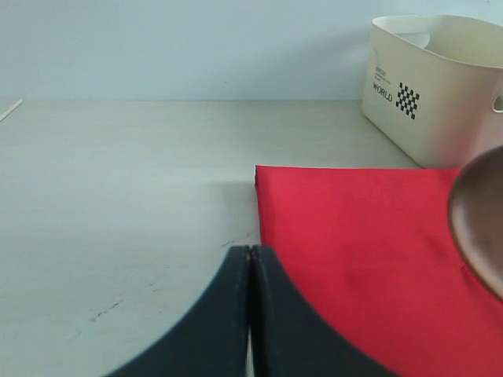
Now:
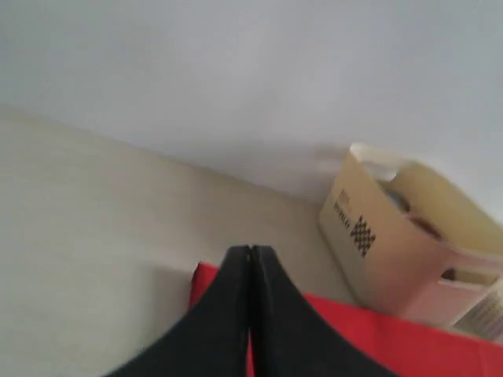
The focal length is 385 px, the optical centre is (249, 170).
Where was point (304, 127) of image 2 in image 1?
[319, 23]
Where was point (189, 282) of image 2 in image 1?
[253, 188]
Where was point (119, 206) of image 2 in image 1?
[172, 150]
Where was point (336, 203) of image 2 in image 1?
[374, 83]
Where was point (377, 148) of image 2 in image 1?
[401, 18]
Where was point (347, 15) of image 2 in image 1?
out of view
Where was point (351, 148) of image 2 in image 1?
[374, 21]
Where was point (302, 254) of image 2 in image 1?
[353, 141]
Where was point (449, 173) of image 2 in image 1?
[484, 18]
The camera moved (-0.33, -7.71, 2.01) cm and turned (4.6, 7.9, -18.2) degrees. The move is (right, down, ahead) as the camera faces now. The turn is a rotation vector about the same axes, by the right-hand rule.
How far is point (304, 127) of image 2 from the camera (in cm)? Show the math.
Same point in image 1: (319, 23)
Lens distortion: small
Without the rotation = (319, 23) rotated by (-4.6, -7.9, 18.2) degrees = (300, 79)
Shift in y = 79 - 127 = -48 px
Pixels from centre = 79 - 170 = -91 px
Depth = (focal length × move down - pixels from centre × move ahead) / shift = (385 × (-7.71) - (-91) × 2.01) / (-48) = (-2968.35 - (-182.91)) / (-48) = -2785.44 / (-48) = 58.0 cm
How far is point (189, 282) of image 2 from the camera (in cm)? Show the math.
Same point in image 1: (253, 188)
Lens distortion: small
Without the rotation = (253, 188) rotated by (-4.6, -7.9, 18.2) degrees = (189, 211)
Shift in y = 211 - 282 = -71 px
Pixels from centre = 211 - 170 = 41 px
Depth = (focal length × move down - pixels from centre × move ahead) / shift = (385 × (-7.71) - 41 × 2.01) / (-71) = (-2968.35 - 82.41) / (-71) = -3050.76 / (-71) = 43.0 cm
